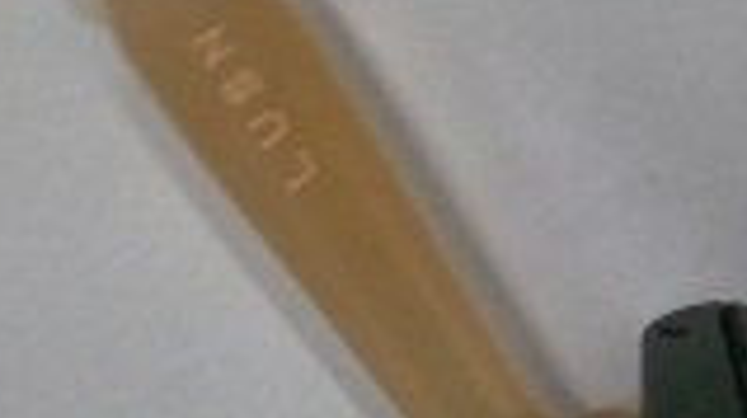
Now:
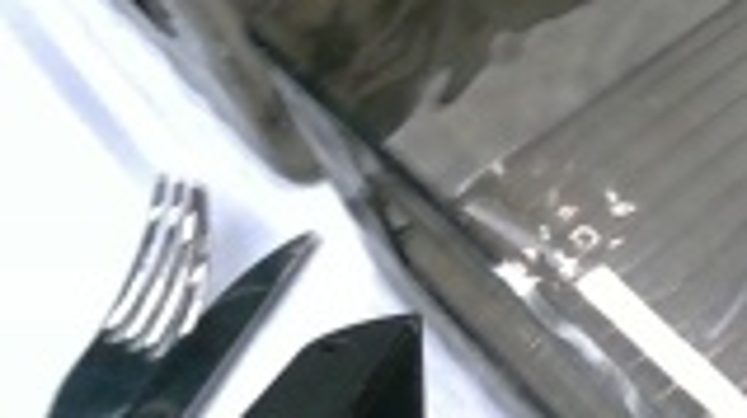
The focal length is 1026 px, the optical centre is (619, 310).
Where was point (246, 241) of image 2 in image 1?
out of view
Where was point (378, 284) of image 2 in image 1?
out of view
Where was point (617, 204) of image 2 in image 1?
out of view
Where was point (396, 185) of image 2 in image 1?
out of view
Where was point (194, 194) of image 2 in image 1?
out of view
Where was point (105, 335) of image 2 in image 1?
out of view
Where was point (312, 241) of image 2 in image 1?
out of view
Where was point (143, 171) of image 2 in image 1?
out of view
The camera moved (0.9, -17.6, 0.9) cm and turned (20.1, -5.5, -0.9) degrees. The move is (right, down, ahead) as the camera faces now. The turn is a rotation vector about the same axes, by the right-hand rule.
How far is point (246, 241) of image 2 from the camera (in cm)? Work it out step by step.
Same point in image 1: out of view, so can't triangulate
Depth ≈ 25.8 cm
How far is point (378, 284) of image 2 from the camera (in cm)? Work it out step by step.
Same point in image 1: out of view, so can't triangulate
Depth ≈ 24.6 cm
